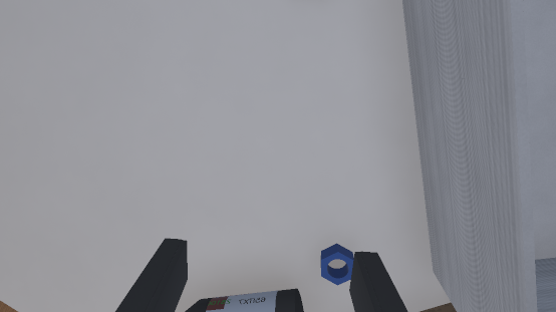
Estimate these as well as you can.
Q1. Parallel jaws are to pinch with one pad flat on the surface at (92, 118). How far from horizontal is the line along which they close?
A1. 90 deg

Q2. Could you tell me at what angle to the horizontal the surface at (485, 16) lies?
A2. 90 deg

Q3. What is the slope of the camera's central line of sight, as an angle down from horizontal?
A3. 74 deg

